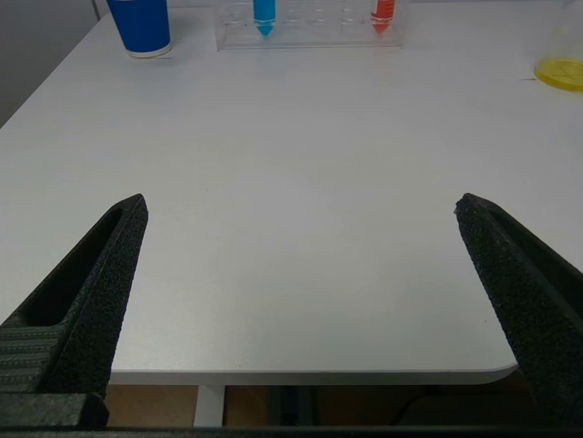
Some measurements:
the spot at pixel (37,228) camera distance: 31 centimetres
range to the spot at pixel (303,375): 23 centimetres
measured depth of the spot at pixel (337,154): 38 centimetres
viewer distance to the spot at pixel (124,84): 46 centimetres
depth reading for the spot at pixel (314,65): 49 centimetres
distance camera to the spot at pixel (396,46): 52 centimetres
